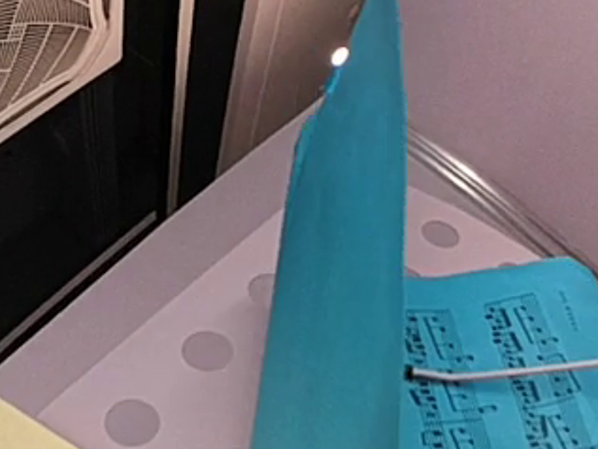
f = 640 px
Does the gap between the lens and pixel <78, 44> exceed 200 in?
no

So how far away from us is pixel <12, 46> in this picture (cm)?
approx. 182.6 cm

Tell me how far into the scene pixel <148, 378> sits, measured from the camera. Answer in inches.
approx. 8.8 in

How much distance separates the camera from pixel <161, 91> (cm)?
approx. 279.7 cm

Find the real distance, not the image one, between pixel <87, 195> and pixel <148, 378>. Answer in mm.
approx. 3239 mm

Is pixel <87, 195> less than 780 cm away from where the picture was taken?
yes

